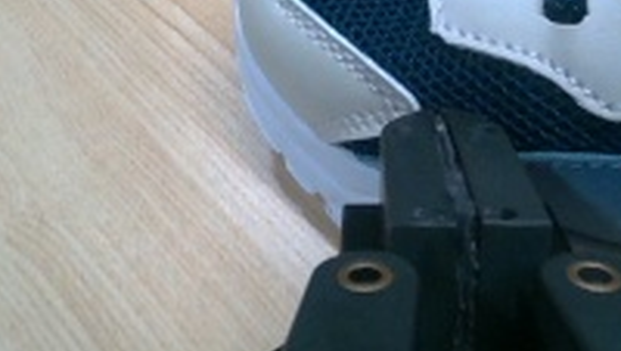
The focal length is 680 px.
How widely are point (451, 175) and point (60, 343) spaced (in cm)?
9.7

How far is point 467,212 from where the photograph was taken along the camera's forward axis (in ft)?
0.252

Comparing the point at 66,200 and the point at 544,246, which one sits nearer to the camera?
the point at 544,246

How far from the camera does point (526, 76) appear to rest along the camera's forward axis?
0.335 ft

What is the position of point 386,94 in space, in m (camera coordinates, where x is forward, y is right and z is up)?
(0.120, 0.014, 0.015)

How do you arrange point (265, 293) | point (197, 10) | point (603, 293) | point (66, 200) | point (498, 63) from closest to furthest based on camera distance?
point (603, 293) → point (498, 63) → point (265, 293) → point (66, 200) → point (197, 10)

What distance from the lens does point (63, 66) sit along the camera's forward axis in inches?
7.21

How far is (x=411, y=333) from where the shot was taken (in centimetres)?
6.2

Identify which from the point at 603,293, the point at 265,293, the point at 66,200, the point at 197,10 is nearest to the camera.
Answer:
the point at 603,293

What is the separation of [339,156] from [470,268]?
5.1 centimetres

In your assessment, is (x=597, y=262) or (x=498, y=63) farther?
(x=498, y=63)

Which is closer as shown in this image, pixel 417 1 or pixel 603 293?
pixel 603 293

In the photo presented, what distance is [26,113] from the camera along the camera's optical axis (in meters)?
0.177

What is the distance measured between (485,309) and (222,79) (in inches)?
4.44

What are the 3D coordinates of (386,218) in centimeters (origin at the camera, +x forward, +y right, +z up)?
(7.7, 0.9, -0.5)

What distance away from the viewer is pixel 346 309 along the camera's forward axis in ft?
0.216

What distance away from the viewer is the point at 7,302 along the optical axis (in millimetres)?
151

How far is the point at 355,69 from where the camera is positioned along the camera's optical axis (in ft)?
0.405

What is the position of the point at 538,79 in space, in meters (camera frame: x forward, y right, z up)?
(0.102, 0.036, 0.015)

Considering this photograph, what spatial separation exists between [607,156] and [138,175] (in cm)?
10.4

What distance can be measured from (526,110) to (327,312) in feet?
0.152

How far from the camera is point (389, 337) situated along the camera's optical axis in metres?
0.062
